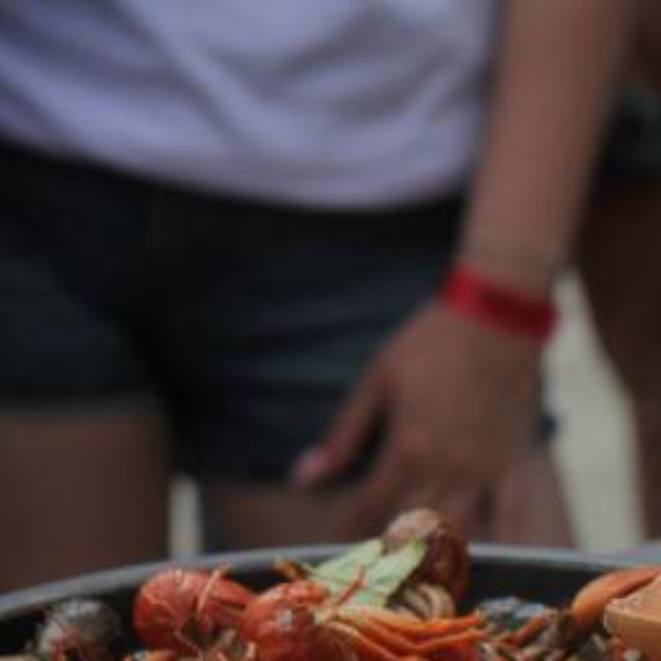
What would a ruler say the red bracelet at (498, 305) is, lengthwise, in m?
0.06
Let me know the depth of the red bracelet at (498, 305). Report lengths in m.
1.92
